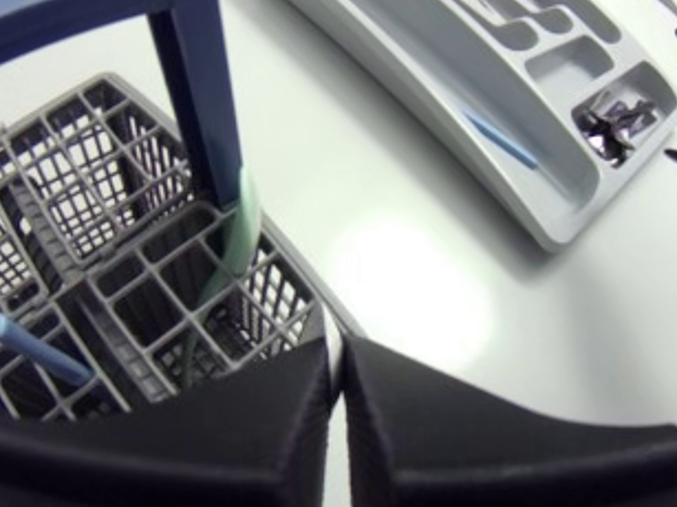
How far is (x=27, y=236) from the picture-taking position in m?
0.145

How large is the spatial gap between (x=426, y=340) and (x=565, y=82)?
0.910ft

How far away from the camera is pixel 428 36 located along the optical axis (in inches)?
14.76

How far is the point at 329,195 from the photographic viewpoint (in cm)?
30.7

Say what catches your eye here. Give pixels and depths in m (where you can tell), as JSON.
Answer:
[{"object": "green handle", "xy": [237, 243], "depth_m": 0.138}, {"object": "blue stick", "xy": [43, 351]}]

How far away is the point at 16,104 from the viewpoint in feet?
0.983

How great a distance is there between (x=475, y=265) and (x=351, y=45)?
18.6cm

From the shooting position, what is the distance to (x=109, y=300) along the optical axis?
0.133 metres

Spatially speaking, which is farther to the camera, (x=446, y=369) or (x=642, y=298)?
(x=642, y=298)

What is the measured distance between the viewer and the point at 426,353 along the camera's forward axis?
10.62 inches

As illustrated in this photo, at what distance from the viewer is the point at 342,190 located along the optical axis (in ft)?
1.020

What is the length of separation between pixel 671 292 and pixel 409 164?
8.90 inches

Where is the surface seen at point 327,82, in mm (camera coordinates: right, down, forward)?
(-8, -125, 353)

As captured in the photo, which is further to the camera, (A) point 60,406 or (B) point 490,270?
(B) point 490,270

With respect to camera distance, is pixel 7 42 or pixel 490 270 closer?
pixel 7 42

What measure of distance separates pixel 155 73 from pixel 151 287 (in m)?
0.248

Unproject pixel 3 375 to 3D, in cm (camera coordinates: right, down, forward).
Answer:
(-9.5, 3.6, 11.6)

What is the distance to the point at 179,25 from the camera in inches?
3.37
